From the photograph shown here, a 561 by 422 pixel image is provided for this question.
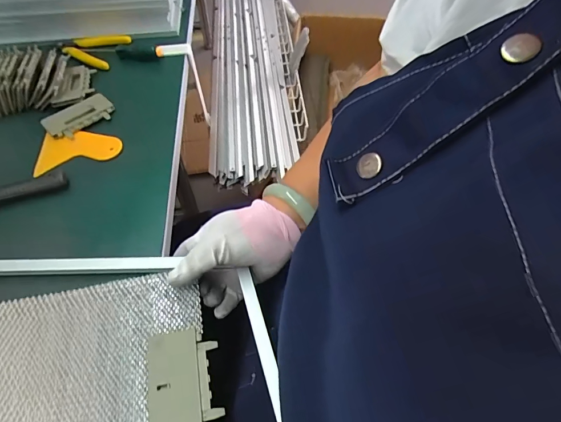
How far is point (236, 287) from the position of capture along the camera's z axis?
38.3cm

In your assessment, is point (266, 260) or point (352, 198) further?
point (266, 260)

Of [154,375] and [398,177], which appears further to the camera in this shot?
[154,375]

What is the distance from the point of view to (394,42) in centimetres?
26.8

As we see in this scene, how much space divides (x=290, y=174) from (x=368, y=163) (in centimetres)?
16.4

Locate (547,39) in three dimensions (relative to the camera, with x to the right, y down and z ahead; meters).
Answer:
(0.109, -0.070, 0.156)

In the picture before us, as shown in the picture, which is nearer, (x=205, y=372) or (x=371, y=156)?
(x=371, y=156)

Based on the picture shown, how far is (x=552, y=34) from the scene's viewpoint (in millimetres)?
155

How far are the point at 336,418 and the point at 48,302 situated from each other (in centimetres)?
27.8

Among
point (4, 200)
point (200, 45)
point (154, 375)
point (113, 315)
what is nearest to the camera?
point (154, 375)

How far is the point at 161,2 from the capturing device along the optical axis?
562 mm

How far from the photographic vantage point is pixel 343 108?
0.789 feet

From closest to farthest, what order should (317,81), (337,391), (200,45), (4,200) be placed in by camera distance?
1. (337,391)
2. (4,200)
3. (317,81)
4. (200,45)

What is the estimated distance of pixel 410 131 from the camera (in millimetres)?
188

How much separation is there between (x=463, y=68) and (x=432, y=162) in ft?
0.147

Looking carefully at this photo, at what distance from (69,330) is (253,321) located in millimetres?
162

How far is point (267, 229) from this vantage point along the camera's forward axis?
32.8 centimetres

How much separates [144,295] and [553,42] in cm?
33.1

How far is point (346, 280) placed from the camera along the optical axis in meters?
0.194

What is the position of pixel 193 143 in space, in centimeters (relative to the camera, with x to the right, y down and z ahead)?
(-35.5, -27.1, 149.1)

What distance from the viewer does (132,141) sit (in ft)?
1.534

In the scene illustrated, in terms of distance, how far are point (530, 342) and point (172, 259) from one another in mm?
293

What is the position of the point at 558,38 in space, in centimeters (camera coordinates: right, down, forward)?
(11.2, -6.9, 15.3)
